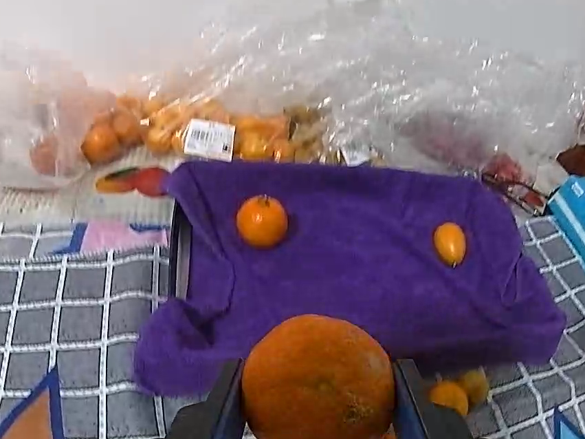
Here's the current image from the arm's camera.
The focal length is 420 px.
If a cursor moved straight across the picture from left to right, would it pass the small round orange @ (262, 221) before the oval kumquat? -> yes
Trading the positions of the oval kumquat and the small round orange @ (262, 221), which of them, the oval kumquat or the small round orange @ (262, 221), moves to the left? -> the oval kumquat
